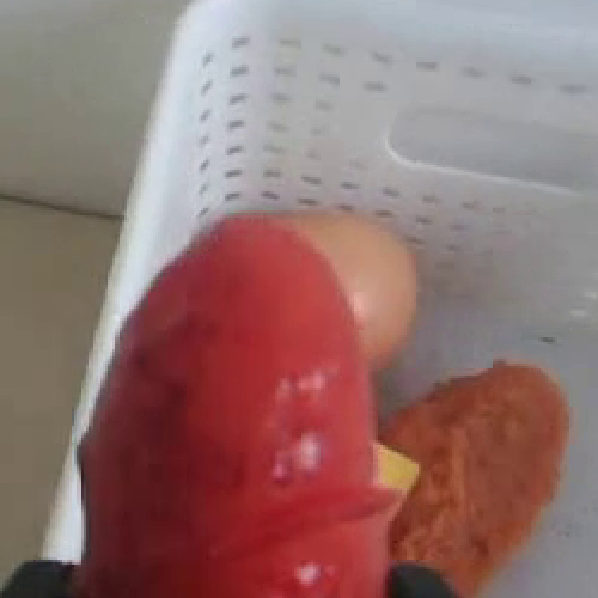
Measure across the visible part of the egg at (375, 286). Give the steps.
Real size ≈ 3.3 cm
Endpoints: (326, 211), (406, 333)
Size in the image = √((406 - 326)² + (333 - 211)²) = 146 px
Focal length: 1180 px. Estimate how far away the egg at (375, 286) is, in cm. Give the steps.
Distance from the camera = focal length · real size / size in the image = 1180 · 3.3 / 146 = 26.7 cm
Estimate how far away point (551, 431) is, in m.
0.253
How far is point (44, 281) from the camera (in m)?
0.294
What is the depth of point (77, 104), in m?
0.270
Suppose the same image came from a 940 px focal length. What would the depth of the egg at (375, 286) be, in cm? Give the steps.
Distance from the camera = focal length · real size / size in the image = 940 · 3.3 / 146 = 21.2 cm
